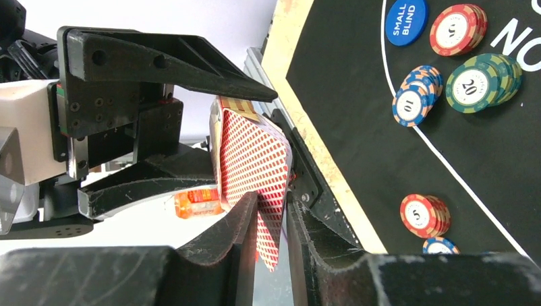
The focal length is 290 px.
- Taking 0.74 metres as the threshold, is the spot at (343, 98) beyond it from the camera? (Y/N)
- N
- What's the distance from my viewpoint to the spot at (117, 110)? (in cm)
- approximately 18.9 centimetres
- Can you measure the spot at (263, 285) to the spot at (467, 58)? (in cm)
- approximately 62.9 centimetres
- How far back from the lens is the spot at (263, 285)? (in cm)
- approximately 69.5 centimetres
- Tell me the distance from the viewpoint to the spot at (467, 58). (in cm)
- approximately 24.6 centimetres
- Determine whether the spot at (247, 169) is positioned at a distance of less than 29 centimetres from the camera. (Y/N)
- Y
